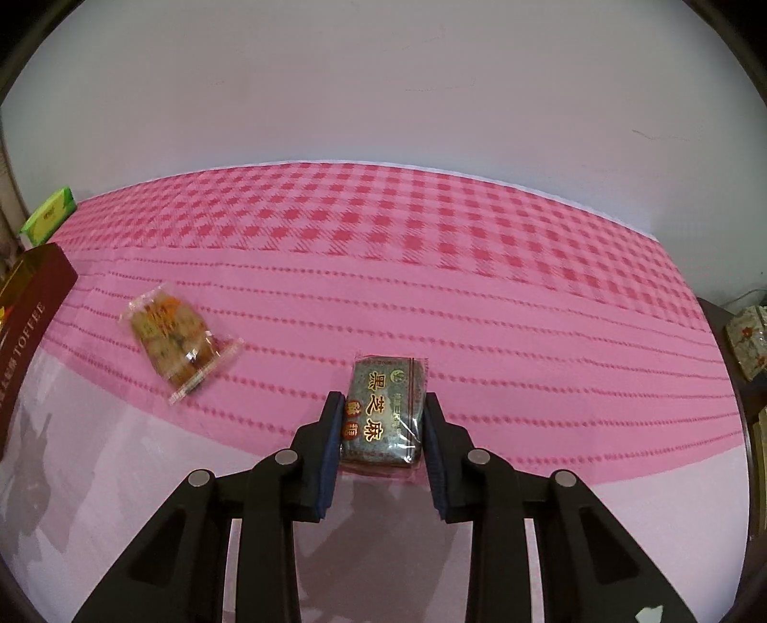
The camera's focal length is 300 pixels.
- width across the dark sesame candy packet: 28mm
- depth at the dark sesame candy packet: 105mm
